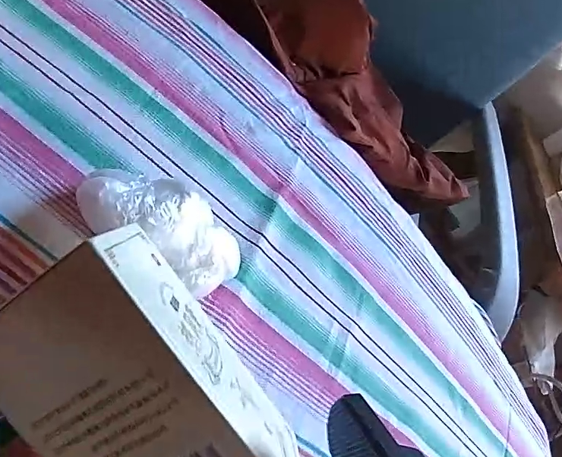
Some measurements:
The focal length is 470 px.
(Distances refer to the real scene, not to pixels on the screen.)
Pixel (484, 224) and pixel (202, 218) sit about 53.2 cm from each other.
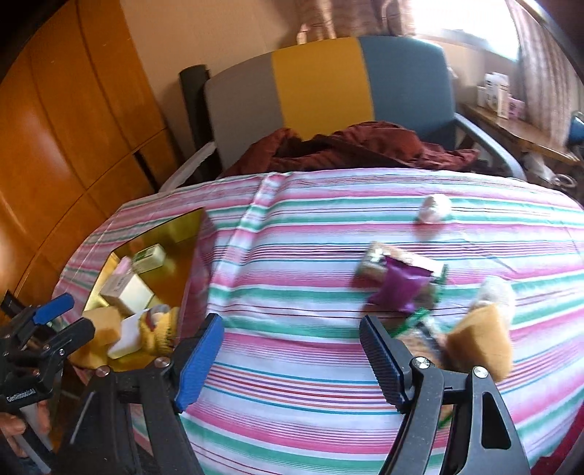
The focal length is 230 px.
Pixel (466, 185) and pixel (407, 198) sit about 15.1 cm from each other.
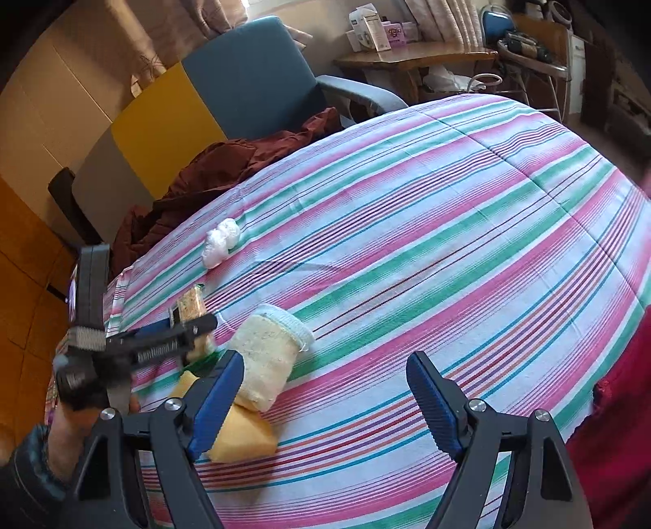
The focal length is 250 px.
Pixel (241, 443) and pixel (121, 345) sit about 10.8 cm from each other.
